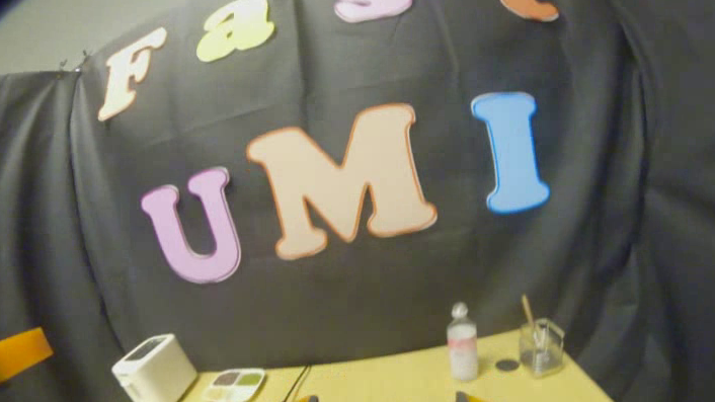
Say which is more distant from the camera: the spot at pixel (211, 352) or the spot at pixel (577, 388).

The spot at pixel (211, 352).

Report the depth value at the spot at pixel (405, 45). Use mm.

Roughly 755 mm.

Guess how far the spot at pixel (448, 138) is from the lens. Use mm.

Roughly 759 mm.

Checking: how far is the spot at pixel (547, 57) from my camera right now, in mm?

Roughly 708 mm.

